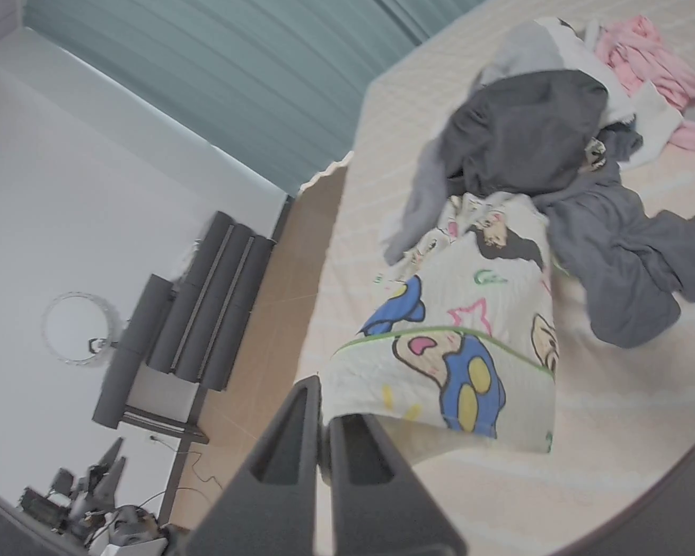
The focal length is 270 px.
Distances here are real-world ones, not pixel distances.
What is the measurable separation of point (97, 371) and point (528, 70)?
2.42 meters

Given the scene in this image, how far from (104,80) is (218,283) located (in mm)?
1807

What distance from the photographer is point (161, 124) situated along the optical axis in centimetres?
154.1

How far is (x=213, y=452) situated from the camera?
1.48m

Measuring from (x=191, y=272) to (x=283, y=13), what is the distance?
164.2cm

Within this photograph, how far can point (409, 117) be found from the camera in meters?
0.69

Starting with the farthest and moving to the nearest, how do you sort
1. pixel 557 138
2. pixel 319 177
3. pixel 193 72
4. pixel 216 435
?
pixel 319 177
pixel 216 435
pixel 193 72
pixel 557 138

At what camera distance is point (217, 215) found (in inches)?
72.59

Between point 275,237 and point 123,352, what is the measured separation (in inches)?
54.30

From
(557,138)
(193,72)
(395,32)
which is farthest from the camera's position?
(193,72)

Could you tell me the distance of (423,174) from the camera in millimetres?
393

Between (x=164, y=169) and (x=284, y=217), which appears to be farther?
(x=284, y=217)

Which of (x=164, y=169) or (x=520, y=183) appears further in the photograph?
(x=164, y=169)

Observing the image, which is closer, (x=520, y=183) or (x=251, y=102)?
(x=520, y=183)

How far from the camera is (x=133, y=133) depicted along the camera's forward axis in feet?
4.57

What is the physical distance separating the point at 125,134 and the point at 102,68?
2.003ft

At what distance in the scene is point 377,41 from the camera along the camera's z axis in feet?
3.38

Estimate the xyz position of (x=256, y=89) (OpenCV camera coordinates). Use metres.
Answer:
(-0.544, -1.155, 1.382)

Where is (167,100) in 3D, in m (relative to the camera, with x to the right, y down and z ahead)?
(-1.284, -1.247, 1.444)

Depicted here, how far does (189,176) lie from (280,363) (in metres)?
1.44

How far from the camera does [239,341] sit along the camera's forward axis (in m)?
1.82

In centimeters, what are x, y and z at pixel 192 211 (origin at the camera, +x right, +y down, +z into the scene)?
(-123.1, -50.6, 191.7)

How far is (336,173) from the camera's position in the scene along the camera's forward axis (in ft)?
6.32
